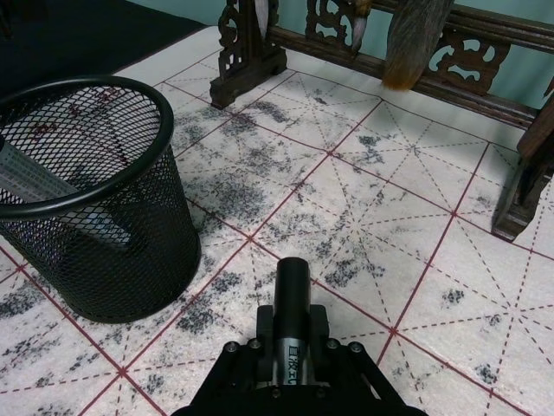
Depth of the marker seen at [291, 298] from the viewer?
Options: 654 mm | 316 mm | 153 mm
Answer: 153 mm
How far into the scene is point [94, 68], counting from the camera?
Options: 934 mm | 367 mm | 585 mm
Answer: 367 mm
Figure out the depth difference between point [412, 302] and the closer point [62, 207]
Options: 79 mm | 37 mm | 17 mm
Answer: 79 mm
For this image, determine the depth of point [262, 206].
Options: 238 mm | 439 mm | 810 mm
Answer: 238 mm
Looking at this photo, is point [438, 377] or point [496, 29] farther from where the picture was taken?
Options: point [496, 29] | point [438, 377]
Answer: point [496, 29]
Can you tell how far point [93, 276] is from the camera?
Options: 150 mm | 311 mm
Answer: 150 mm
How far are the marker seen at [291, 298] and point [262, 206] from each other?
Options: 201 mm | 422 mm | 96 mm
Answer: 96 mm
